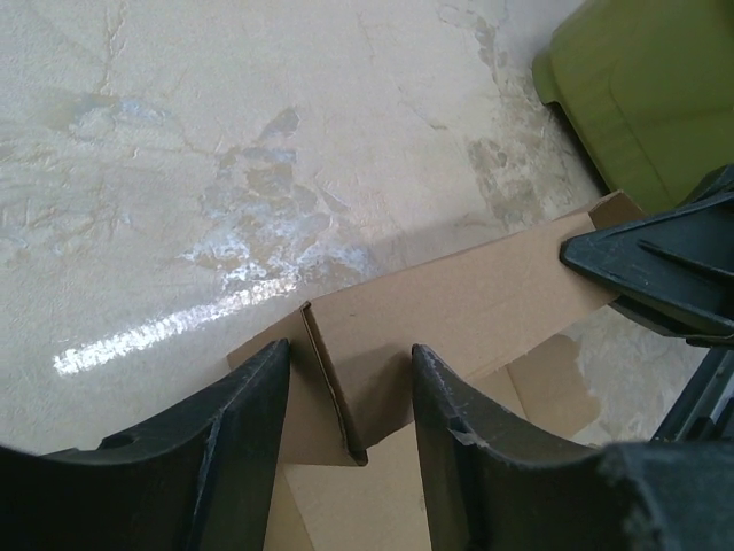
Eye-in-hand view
Query: what's the side-to-side gap from the fingers to the box at pixel x=490, y=304
(Unit: mm) A rough figure will do.
Result: About 54 mm to the right, I think.
Query: What distance is the box at pixel x=490, y=304 from the camera at? (Unit: mm) A rough figure will do.
Result: Its depth is about 178 mm.
